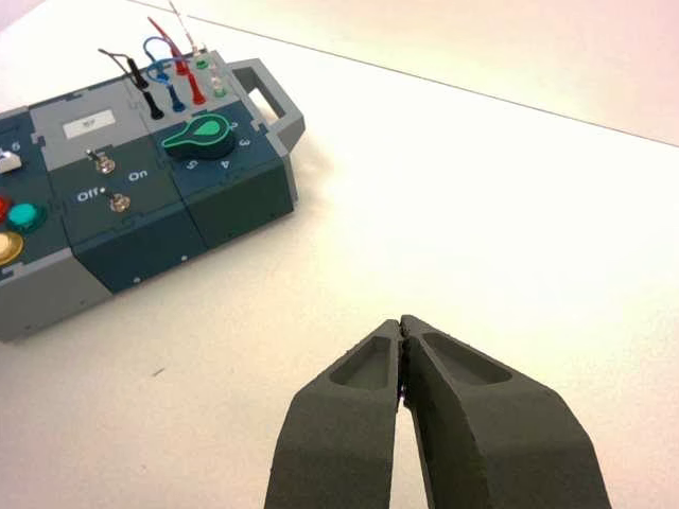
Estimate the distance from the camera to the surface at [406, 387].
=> roughly 0.123 meters
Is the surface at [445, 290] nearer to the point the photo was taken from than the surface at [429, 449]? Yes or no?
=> no
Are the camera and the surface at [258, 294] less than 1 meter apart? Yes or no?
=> yes
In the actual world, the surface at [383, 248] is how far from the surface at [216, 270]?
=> roughly 0.176 meters
